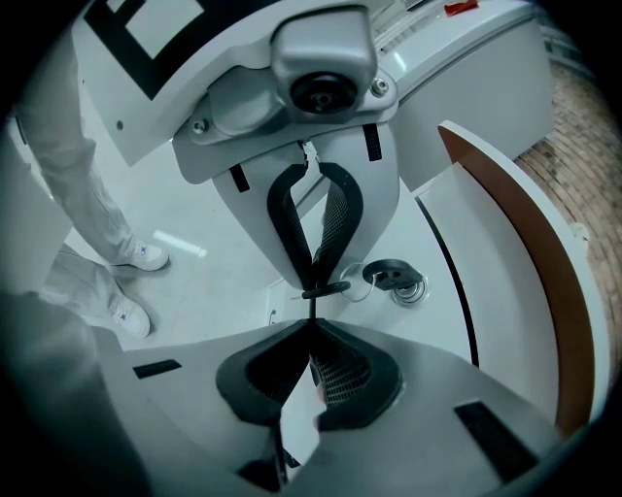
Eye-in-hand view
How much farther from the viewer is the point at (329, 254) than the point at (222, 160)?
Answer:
4.2 centimetres
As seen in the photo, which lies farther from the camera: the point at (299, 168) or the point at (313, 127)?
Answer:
the point at (299, 168)
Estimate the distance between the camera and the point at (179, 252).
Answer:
50.6 centimetres
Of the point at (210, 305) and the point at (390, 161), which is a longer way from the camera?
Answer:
the point at (210, 305)
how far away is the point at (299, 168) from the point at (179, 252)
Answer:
69.7 centimetres
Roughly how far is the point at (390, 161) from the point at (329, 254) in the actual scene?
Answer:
8.6 centimetres
